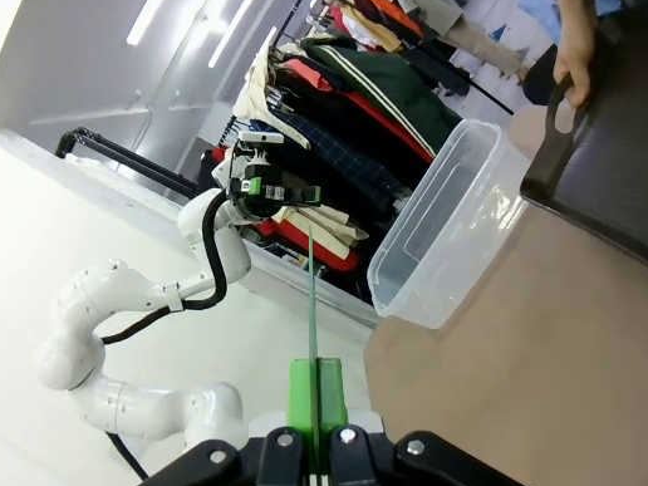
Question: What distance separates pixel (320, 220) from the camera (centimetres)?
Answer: I'd estimate 195.8 centimetres.

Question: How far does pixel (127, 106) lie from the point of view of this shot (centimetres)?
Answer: Approximately 345.7 centimetres.

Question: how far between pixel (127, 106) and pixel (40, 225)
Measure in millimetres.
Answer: I'd say 2008 millimetres.

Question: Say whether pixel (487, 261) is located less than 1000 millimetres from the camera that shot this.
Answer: yep

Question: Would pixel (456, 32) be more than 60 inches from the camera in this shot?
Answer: yep

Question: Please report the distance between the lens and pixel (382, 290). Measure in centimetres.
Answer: The camera is 75.3 centimetres from pixel (382, 290).

